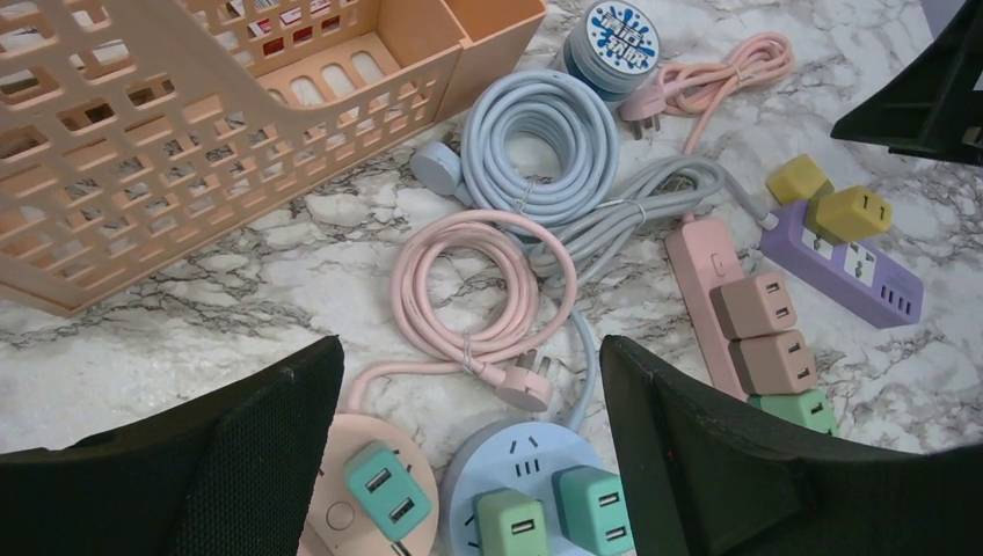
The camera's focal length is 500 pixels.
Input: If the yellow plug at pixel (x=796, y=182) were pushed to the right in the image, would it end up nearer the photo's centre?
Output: No.
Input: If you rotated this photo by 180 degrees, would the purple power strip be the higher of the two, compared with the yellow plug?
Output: Yes.
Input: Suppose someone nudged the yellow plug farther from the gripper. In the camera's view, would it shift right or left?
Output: Right.
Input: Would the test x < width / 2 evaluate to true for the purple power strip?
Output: No.
